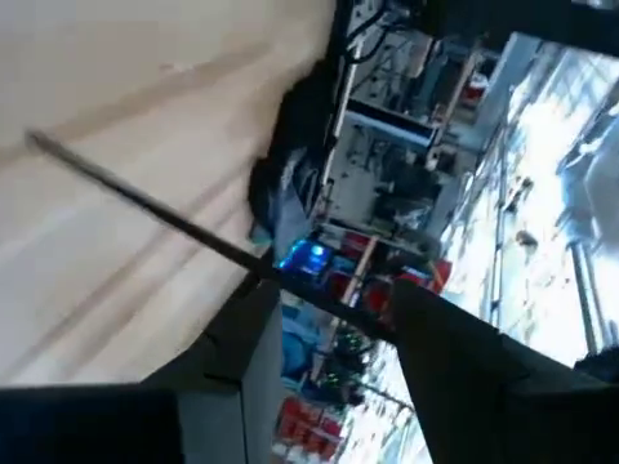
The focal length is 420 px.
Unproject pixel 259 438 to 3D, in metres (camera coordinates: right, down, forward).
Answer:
(-0.010, 0.040, 0.080)

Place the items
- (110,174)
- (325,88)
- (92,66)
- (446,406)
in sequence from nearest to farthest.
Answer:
1. (446,406)
2. (92,66)
3. (110,174)
4. (325,88)

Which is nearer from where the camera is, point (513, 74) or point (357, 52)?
point (357, 52)

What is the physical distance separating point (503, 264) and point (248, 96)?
4266 millimetres

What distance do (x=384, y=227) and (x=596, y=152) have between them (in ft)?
6.82

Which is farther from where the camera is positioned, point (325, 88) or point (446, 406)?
point (325, 88)

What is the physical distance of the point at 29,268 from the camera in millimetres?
201

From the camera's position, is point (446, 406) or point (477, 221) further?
point (477, 221)

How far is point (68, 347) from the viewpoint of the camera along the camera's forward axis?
0.836 feet

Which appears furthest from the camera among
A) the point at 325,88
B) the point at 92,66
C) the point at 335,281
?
the point at 335,281

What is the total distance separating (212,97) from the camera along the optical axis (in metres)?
0.30

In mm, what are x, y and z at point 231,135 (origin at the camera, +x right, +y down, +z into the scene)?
(-67, -82, 357)

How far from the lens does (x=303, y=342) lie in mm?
3511

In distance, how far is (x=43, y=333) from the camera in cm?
22.9

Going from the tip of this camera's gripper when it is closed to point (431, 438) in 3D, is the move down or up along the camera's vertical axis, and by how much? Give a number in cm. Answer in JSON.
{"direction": "down", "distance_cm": 2.3}

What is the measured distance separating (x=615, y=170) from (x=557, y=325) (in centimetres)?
145.5

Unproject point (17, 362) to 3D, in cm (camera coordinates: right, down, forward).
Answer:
(-15.6, 7.0, 21.8)

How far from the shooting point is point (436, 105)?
390.2 cm

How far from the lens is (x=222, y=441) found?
5.4 centimetres

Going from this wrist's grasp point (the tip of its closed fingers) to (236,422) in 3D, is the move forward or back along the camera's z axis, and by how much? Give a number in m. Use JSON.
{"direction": "back", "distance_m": 0.048}

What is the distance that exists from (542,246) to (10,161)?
4.46 m

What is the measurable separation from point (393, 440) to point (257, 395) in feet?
12.73

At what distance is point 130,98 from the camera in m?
0.22

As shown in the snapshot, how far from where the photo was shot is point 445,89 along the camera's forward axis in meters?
3.86

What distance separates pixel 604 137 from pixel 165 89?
4.68 metres

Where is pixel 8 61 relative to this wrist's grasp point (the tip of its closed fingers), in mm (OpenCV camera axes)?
(-122, -83, 44)

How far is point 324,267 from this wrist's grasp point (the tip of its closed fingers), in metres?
3.70
